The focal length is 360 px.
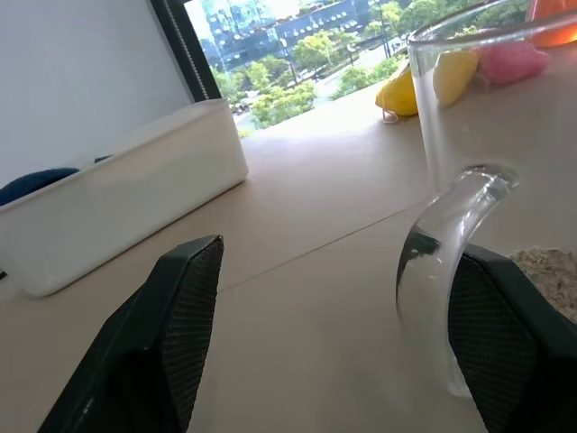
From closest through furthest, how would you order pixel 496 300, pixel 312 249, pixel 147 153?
pixel 496 300 → pixel 312 249 → pixel 147 153

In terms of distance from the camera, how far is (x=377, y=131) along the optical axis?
1.312ft

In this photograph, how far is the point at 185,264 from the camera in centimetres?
7.5

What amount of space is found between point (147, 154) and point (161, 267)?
26.5 centimetres

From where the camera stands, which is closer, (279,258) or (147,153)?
(279,258)

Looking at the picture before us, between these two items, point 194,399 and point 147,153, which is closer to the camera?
point 194,399

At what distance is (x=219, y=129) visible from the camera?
35.3 centimetres

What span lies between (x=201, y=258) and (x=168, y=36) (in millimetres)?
740

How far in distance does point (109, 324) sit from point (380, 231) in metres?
0.183

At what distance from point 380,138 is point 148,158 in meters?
0.227

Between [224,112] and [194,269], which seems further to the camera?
[224,112]

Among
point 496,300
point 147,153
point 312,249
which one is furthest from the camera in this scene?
point 147,153

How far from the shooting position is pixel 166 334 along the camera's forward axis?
61mm

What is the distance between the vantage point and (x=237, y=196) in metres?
0.366

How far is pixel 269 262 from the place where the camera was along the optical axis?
0.236 meters

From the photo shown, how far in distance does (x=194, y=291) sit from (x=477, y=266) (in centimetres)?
5.9

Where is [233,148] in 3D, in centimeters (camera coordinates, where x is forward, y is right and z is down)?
(36.8, -5.7, -6.9)

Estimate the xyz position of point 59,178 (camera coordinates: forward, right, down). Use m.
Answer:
(0.308, -0.196, -0.033)

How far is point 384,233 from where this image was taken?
220mm

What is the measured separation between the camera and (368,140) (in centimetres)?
38.4

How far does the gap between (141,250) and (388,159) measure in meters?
0.233

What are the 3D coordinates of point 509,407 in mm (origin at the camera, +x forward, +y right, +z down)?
(66, 40, 35)

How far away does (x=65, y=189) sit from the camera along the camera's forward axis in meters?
0.279
